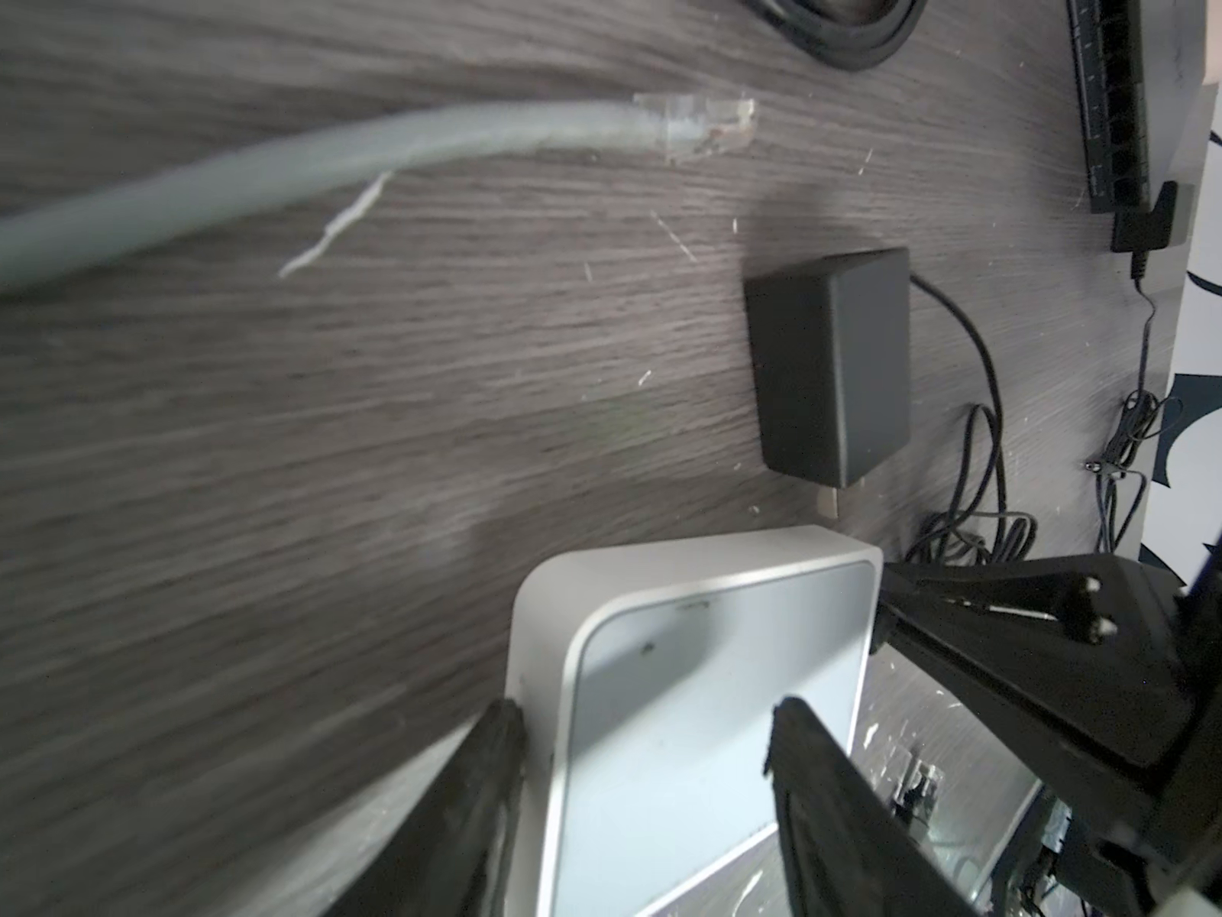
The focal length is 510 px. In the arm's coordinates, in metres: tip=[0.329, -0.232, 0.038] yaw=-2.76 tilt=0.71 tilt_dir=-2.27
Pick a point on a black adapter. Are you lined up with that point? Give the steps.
Black adapter: at (832, 307)
Going straight down, the gripper lands at: (569, 668)
Error right in the picture ~ 0.051 m
Error up in the picture ~ 0.074 m
Picture right, in the arm's axes = (cos(yaw), sin(yaw)) = (cos(-2.76), sin(-2.76)) = (-0.928, -0.372)
Picture up, in the arm's axes = (-sin(yaw), cos(yaw)) = (0.372, -0.928)
Move = error right * picture right + error up * picture up = 0.051 * (-0.928, -0.372) + 0.074 * (0.372, -0.928) = (-0.020, -0.088) m
Goal = tip + move = (0.329, -0.232) + (-0.020, -0.088) = (0.309, -0.320) m
Length of the move = sqrt((-0.020)**2 + (-0.088)**2) = 0.090 m
Lined up (within 0.02 m)? 0.090 >= 0.02, so no
